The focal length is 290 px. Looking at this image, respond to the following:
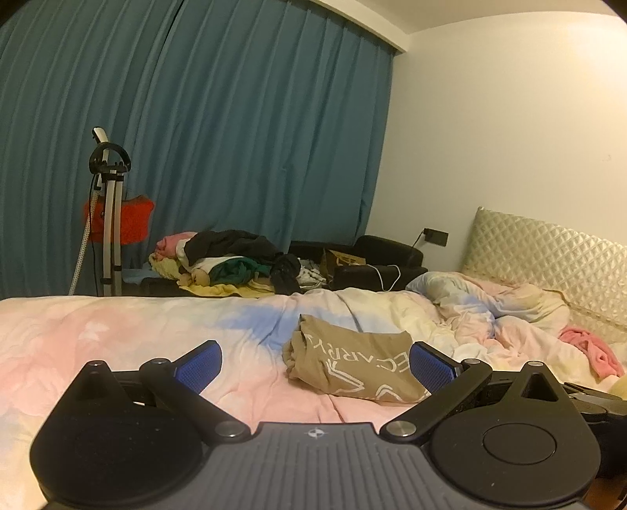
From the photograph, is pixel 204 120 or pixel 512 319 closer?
pixel 512 319

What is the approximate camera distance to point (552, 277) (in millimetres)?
1048

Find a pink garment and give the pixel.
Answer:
(592, 349)

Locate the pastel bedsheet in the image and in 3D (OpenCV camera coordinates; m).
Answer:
(117,337), at (-0.378, 0.130, 0.457)

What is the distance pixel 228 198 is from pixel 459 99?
1.67 metres

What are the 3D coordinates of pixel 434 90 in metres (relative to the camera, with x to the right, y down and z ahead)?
(0.874, -1.309, 1.689)

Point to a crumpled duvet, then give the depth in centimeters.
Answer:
(490, 306), 88.4 centimeters

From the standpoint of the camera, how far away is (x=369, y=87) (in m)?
1.94

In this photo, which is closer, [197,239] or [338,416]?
[338,416]

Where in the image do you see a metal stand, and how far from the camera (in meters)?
(107,220), 0.906 meters

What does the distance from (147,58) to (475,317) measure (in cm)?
201.6

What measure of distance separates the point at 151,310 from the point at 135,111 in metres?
1.28

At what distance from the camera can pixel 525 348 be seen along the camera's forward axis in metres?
0.64

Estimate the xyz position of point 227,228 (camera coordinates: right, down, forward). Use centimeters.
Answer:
(-53.7, -26.3, 174.3)

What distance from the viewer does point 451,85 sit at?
5.122ft

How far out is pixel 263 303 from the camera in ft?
2.42

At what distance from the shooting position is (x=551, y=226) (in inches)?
41.70

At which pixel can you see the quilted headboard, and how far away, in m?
(549,259), 1.069 m

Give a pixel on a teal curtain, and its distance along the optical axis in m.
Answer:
(235, 137), 1.594 m

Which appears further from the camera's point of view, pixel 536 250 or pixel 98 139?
pixel 536 250

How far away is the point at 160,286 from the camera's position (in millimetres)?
1216

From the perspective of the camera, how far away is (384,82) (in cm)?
199.0

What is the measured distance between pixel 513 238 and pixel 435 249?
1.962 ft
